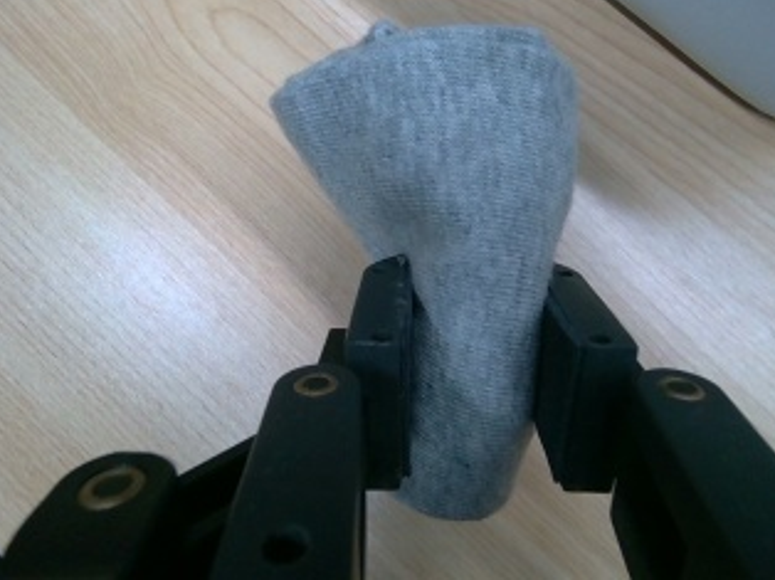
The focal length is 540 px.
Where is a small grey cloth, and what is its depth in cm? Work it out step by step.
Location: (430, 117)
Edges: (403, 31), (530, 418)
Size in pixels = sqrt((530 - 403)**2 + (418 - 31)**2) = 407 px
Actual size ~ 6.4 cm
Depth = focal length * actual size / size in pixels = 540 * 6.4 / 407 = 8.5 cm
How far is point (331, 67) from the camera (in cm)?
8.1
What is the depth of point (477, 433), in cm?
8.7
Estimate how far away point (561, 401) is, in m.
0.079
